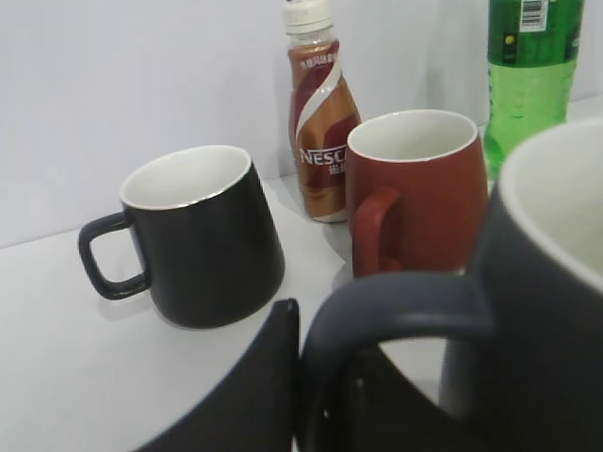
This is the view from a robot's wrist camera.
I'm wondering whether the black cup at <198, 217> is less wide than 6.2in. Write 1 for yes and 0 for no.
1
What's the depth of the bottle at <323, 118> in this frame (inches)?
12.7in
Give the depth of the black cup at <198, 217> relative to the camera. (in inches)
9.8in
